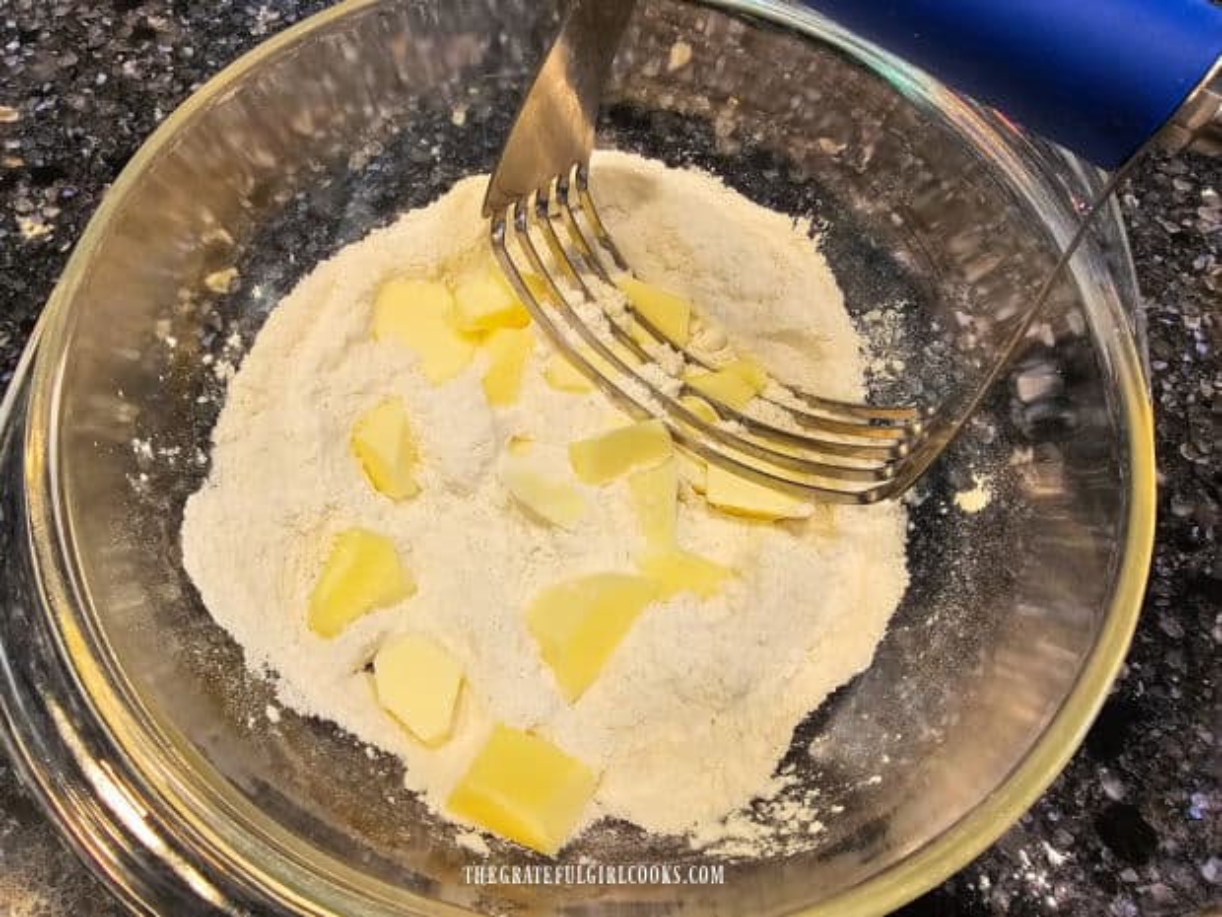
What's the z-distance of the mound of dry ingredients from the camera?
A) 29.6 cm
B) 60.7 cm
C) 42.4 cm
A)
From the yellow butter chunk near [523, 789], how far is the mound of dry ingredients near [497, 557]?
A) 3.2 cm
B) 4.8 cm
B)
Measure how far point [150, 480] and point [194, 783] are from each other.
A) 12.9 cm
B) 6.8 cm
B)
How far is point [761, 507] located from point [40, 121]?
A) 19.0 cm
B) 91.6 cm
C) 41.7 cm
A)
